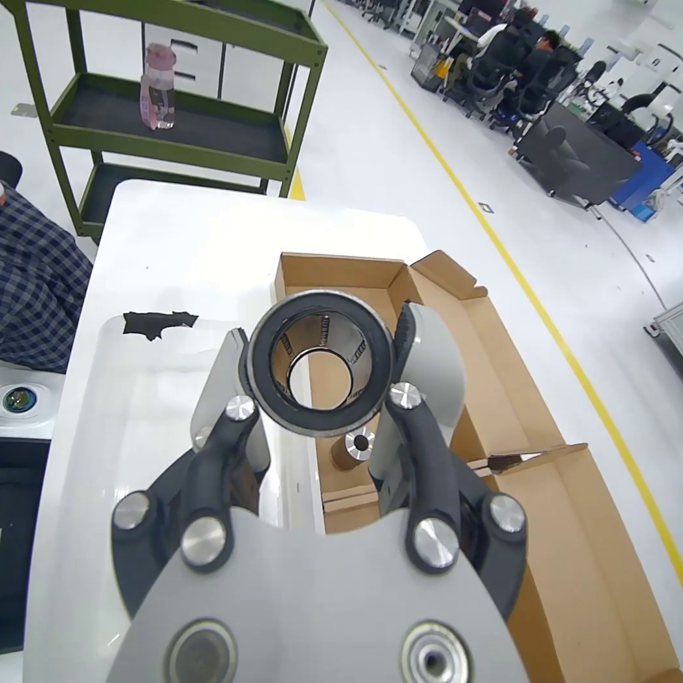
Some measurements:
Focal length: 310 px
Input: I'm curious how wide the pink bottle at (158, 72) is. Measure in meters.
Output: 0.088
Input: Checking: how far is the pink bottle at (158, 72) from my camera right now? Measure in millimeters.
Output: 845
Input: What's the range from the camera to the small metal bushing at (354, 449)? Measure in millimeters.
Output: 336
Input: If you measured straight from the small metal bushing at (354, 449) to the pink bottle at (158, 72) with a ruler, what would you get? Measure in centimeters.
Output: 113.5
